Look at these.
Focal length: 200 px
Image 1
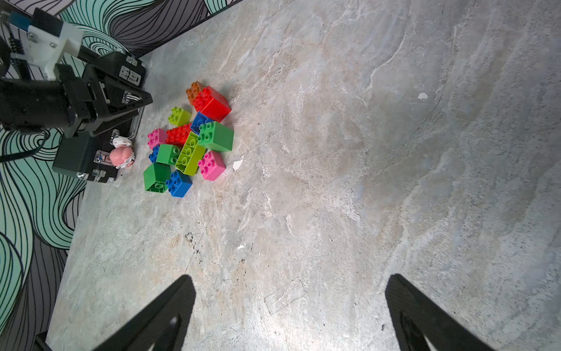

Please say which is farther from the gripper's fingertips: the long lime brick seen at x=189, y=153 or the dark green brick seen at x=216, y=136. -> the long lime brick
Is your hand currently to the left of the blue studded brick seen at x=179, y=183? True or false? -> false
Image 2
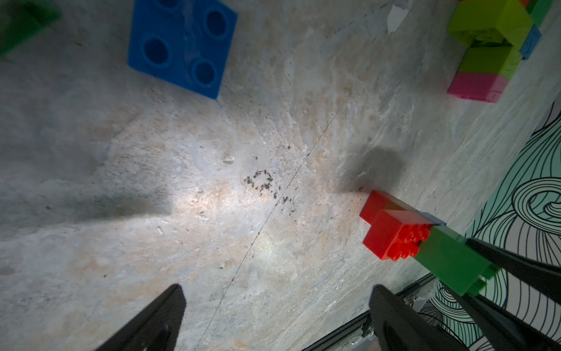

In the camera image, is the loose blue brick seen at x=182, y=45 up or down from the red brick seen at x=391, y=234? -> up
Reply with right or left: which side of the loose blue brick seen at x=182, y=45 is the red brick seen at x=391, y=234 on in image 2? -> right
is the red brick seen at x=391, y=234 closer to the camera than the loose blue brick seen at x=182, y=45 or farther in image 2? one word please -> farther
